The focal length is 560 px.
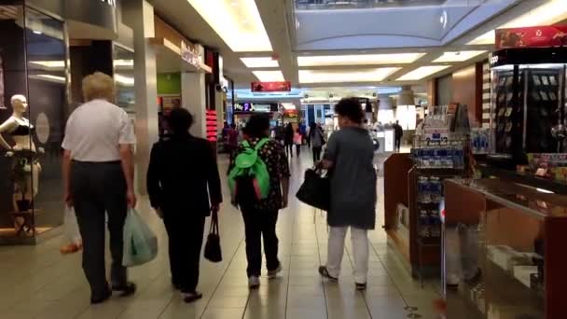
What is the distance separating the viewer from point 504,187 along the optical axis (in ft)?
8.59

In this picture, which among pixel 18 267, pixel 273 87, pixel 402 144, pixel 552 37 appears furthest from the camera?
pixel 402 144

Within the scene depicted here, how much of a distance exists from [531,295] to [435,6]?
12684 millimetres

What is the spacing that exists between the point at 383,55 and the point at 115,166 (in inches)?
545

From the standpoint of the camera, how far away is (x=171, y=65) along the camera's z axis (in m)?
13.8

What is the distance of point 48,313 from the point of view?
3793mm

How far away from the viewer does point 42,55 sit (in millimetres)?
6727

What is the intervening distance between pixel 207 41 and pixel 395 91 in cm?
2474

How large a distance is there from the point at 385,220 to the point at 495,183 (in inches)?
121

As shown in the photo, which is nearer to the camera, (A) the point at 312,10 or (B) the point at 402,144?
(A) the point at 312,10

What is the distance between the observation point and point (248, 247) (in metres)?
4.31

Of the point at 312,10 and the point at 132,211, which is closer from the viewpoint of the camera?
the point at 132,211

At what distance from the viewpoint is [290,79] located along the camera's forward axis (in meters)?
24.2

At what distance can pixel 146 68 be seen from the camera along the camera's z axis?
32.9 ft

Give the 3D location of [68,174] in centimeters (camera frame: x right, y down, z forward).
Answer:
(-149, 11, 390)

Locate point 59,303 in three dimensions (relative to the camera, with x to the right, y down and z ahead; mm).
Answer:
(-1602, 1029, 4008)

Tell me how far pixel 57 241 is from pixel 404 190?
389cm

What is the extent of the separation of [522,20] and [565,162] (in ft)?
29.8

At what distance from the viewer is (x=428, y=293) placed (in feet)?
13.4

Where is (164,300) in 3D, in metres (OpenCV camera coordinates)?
(-0.85, 1.01, 4.00)

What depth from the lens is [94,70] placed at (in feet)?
29.0

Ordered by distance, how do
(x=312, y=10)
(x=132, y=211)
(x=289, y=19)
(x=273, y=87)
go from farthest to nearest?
(x=273, y=87)
(x=312, y=10)
(x=289, y=19)
(x=132, y=211)
